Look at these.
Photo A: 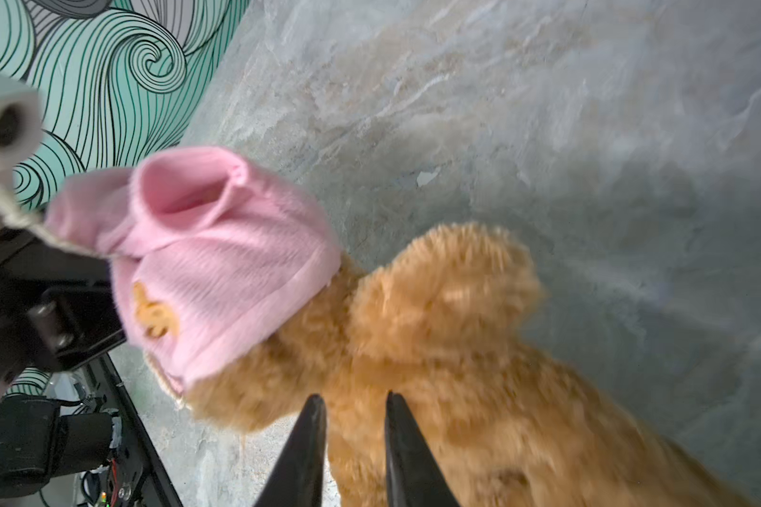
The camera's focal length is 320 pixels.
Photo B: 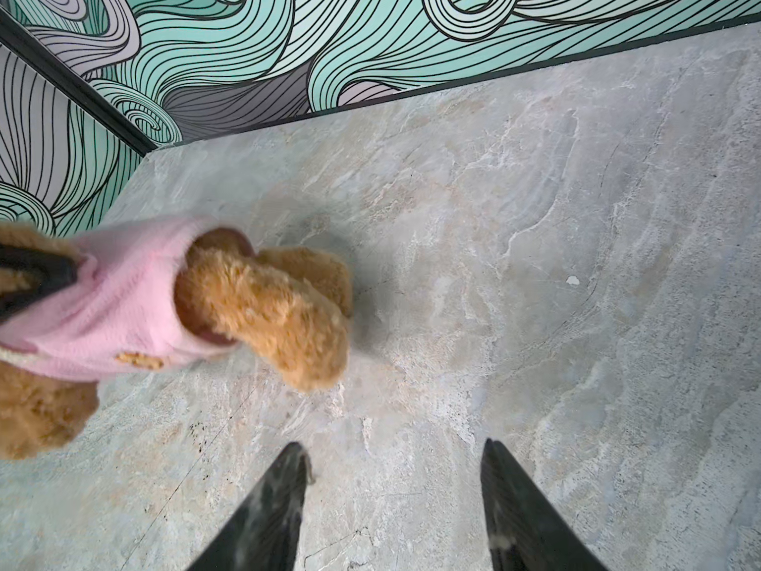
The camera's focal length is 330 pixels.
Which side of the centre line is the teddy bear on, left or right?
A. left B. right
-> A.
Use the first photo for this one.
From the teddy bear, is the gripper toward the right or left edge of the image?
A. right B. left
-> A.
